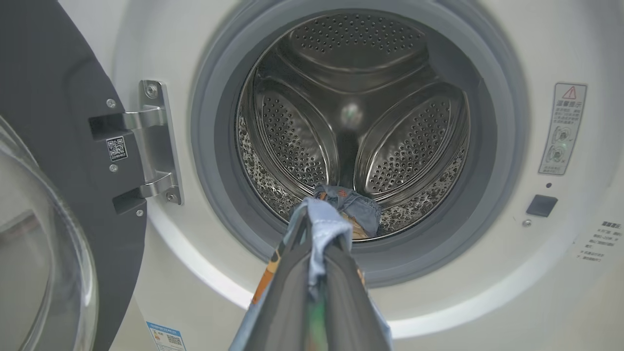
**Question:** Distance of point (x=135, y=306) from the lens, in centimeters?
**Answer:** 35.1 cm

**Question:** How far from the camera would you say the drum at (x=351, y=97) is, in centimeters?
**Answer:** 46.9 cm

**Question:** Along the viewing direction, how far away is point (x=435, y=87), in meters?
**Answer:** 0.448 m

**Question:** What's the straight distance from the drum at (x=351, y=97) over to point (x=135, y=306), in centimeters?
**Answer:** 50.7 cm

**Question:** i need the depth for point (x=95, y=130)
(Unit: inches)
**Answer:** 7.2 in

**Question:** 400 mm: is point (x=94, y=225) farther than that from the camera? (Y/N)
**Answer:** N

